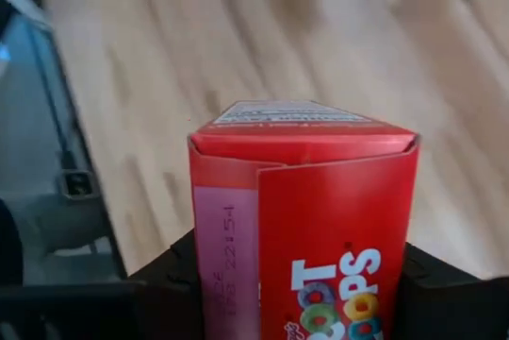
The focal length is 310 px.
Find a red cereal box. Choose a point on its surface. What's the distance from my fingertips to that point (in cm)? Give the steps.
Where the fingertips would meet: pixel (286, 222), depth ≈ 10.9 cm
Red cereal box: pixel (303, 166), depth ≈ 5.1 cm
Ahead = object depth - fingertip depth = 5.1 - 10.9 = -5.8 cm
Right of the fingertips ≈ -0.3 cm
Down from the fingertips ≈ -1.9 cm
Distance = sqrt(ahead^2 + right^2 + down^2) = sqrt((-5.8)^2 + (-0.3)^2 + (-1.9)^2) = 6.1 cm
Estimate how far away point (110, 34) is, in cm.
46.0
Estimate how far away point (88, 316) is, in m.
0.04
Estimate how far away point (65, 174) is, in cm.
45.0
